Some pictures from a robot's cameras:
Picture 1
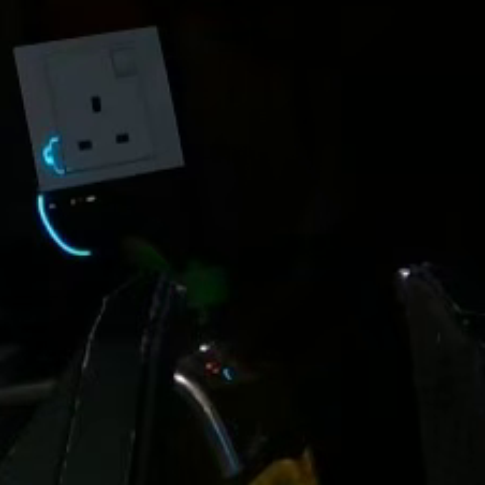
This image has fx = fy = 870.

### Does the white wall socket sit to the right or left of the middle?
left

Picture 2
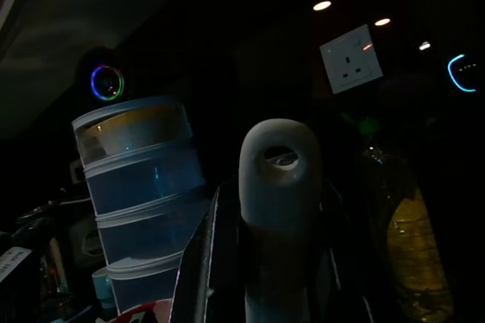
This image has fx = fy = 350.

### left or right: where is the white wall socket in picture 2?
right

